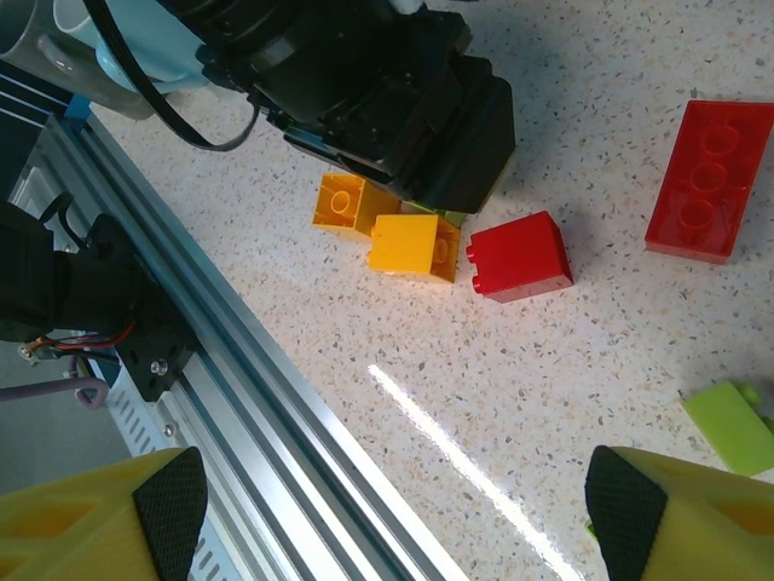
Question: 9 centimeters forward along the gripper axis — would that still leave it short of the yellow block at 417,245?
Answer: yes

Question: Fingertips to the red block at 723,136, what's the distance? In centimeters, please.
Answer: approximately 20 centimeters

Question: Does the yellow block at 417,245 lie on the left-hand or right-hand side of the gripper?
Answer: right

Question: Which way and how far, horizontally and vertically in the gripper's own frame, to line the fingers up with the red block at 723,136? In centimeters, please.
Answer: 14 centimeters to the right, then 5 centimeters up

